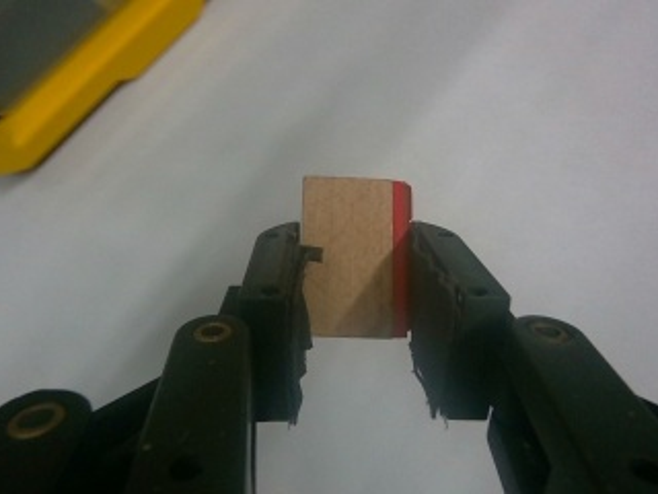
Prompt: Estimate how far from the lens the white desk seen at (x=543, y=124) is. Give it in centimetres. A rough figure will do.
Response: Approximately 22 centimetres.

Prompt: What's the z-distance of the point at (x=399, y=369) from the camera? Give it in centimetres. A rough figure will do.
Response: Somewhere near 19 centimetres.

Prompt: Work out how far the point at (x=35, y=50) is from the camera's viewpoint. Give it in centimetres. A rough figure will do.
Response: Depth: 18 centimetres.

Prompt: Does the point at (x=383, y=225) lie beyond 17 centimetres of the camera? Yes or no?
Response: no

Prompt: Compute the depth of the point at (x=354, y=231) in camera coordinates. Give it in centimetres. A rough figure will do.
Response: Looks like 9 centimetres.

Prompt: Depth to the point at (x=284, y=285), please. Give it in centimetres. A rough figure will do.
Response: Close to 7 centimetres.

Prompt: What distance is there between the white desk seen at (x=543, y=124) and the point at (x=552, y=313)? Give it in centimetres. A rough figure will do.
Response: roughly 9 centimetres

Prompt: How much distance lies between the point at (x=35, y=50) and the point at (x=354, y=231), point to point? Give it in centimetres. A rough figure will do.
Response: Close to 17 centimetres.

